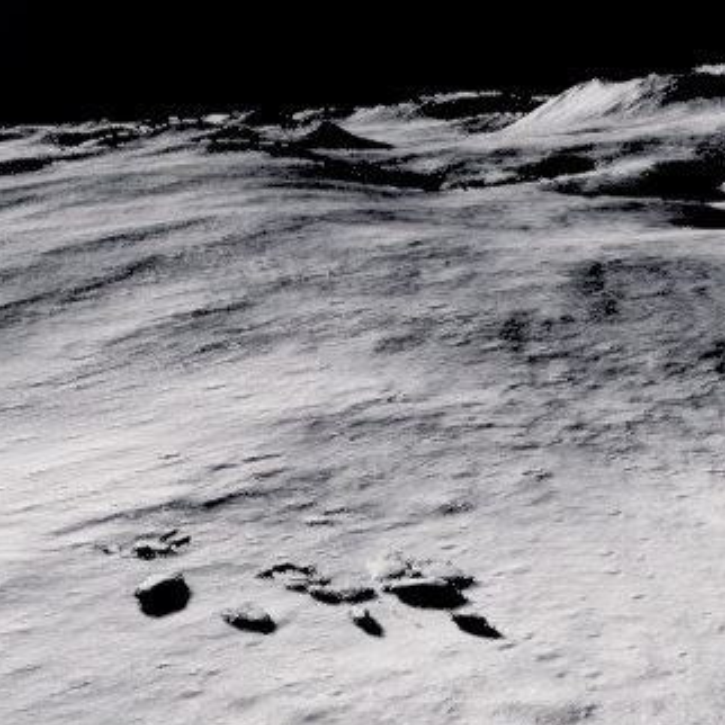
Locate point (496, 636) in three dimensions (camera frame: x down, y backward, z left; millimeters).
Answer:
(5141, -14201, -2478)

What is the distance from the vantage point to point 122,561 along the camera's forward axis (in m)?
17.9

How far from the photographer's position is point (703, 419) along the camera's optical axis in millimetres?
32784

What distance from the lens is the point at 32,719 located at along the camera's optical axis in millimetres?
11204

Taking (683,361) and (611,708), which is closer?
(611,708)

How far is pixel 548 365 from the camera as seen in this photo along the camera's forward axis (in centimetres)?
4001

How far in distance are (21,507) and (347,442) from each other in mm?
11521

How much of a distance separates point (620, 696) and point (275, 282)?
52577 mm

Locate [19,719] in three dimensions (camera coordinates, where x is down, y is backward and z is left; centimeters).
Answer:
(552, -1120, 537)

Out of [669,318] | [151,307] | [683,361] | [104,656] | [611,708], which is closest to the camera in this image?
[611,708]

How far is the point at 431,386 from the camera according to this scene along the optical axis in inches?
1406

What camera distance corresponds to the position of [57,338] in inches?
2090

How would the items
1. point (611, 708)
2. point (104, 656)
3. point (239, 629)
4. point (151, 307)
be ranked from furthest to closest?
1. point (151, 307)
2. point (239, 629)
3. point (104, 656)
4. point (611, 708)

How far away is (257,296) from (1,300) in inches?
1017

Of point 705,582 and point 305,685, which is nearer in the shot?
point 305,685

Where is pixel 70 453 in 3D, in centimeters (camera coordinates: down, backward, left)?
(362, -2846, 1178)

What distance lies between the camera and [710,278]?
56256mm

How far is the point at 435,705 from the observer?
1170 cm

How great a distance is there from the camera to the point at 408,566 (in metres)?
17.4

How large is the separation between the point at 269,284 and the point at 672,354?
32.7 meters

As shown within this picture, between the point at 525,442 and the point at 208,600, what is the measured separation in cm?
1561

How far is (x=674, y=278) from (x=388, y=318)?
2340 cm

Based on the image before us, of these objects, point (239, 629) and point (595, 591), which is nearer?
point (239, 629)
